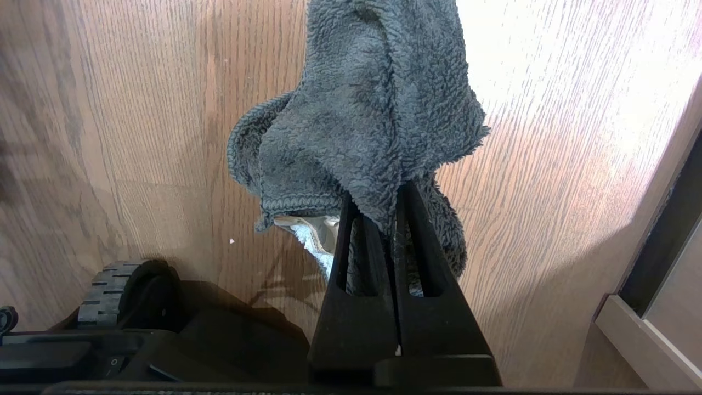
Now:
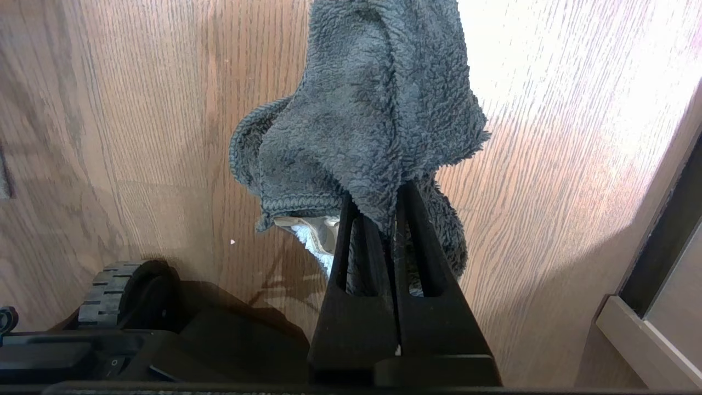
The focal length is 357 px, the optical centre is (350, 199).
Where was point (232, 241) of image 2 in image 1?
[232, 241]
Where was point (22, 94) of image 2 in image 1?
[21, 94]
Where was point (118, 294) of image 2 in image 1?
[118, 294]
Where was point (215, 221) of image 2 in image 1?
[214, 220]
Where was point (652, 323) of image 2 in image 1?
[651, 323]
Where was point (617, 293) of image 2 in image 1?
[617, 292]
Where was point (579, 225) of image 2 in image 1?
[578, 224]
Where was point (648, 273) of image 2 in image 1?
[647, 272]
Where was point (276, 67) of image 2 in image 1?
[275, 66]
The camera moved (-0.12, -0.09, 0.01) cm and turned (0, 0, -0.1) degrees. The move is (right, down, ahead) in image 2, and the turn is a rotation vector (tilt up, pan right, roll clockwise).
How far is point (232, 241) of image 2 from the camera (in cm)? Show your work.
In image 1: (232, 241)
Lens distortion: small
Without the rotation = (232, 241) rotated by (0, 0, 0.1) degrees = (232, 241)
Shift in x = 232 - 232 = 0 px, too small to triangulate
Depth ≈ 52.4 cm
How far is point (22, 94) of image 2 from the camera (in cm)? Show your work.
In image 1: (21, 94)
Lens distortion: small
Without the rotation = (21, 94) rotated by (0, 0, 0.1) degrees = (21, 93)
Shift in x = 21 - 22 = -1 px, too small to triangulate
Depth ≈ 45.2 cm
